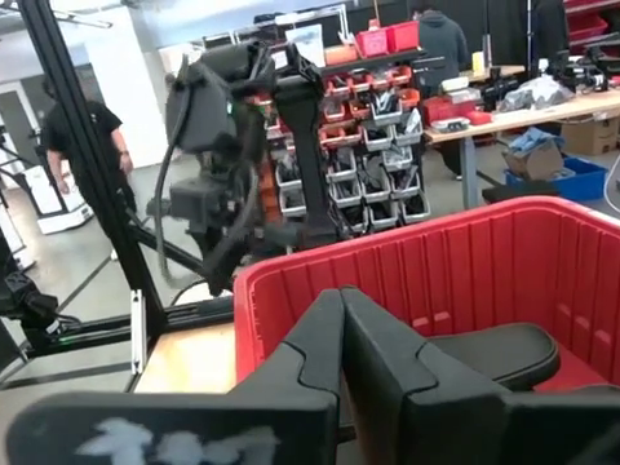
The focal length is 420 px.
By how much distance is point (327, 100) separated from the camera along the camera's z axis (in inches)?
90.27

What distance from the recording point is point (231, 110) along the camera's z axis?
0.371 meters

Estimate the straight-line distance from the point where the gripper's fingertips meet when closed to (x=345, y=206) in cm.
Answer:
236.3

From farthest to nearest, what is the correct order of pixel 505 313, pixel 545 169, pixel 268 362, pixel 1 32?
pixel 1 32 → pixel 545 169 → pixel 505 313 → pixel 268 362

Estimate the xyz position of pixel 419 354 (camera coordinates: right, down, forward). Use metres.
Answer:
(0.018, 0.020, 0.069)

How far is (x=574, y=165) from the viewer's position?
3066 millimetres

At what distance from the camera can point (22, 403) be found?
80.65 inches

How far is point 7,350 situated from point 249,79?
2786 mm

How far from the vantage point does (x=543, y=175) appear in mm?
3015

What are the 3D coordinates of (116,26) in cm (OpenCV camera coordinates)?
(-232.5, -247.8, 493.3)

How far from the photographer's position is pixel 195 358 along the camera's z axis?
72.3cm

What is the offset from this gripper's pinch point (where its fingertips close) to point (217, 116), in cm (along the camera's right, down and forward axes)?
(-8.8, -12.1, 25.5)

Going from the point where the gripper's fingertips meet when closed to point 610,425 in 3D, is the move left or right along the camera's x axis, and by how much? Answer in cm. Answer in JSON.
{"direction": "right", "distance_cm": 1.8}

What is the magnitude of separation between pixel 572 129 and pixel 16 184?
5.344m

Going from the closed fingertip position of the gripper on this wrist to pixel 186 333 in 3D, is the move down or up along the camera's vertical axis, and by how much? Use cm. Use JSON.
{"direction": "down", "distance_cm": 17.8}

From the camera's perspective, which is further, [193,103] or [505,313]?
[505,313]

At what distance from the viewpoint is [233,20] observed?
479.4 centimetres

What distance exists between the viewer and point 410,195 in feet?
7.987

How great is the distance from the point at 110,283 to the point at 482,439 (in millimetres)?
3479

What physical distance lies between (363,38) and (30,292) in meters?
1.947

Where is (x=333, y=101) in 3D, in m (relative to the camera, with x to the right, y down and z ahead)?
(0.129, -0.718, 2.298)

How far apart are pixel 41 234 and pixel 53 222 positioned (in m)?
0.265

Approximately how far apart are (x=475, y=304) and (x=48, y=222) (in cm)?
513.3

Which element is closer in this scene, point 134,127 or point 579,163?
point 579,163

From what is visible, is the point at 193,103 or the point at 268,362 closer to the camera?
the point at 268,362

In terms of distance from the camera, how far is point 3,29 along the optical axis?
4.238 m

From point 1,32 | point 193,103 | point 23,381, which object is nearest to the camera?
point 193,103
